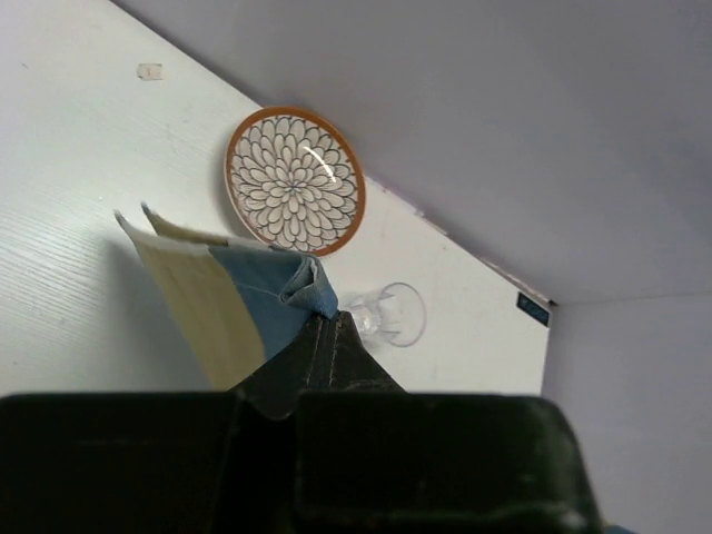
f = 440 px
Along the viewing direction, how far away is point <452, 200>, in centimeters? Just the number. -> 69.4
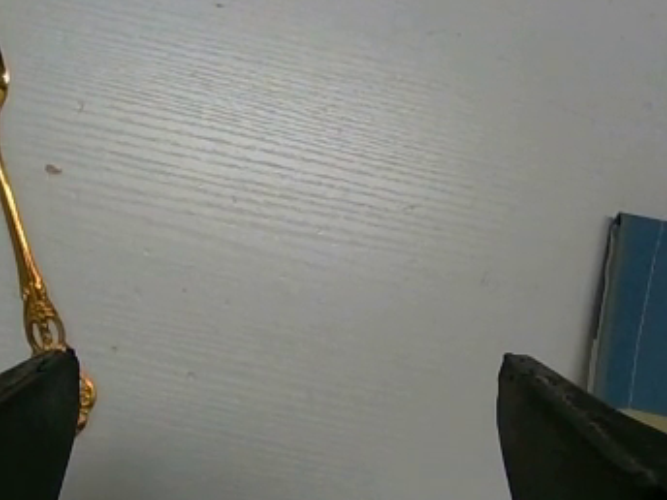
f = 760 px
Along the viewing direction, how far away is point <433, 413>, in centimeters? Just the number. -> 34.9
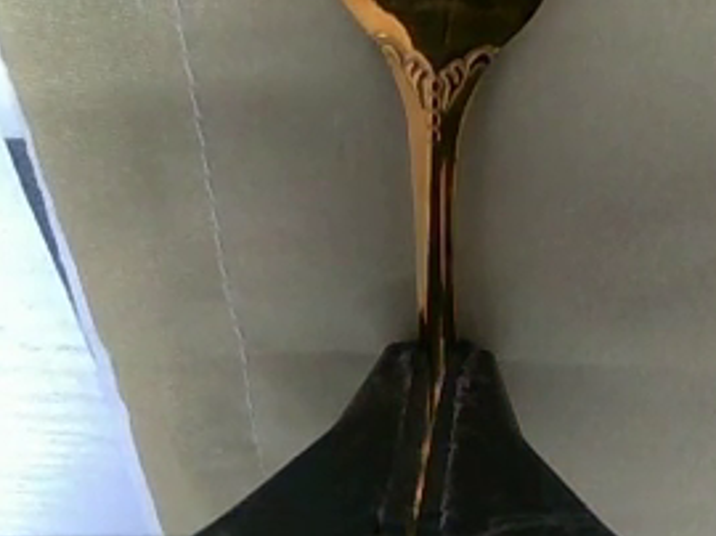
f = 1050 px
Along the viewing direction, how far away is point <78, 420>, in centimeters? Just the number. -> 16.9
